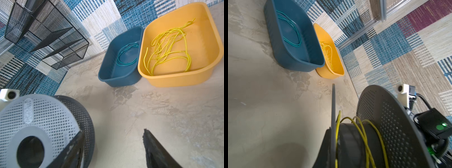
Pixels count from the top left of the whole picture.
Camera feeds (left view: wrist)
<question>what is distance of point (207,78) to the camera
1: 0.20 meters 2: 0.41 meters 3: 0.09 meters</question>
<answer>1</answer>
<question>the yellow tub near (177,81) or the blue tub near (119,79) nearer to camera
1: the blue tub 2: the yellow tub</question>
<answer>2</answer>
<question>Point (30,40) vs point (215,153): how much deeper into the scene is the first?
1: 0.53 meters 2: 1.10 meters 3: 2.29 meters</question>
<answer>1</answer>
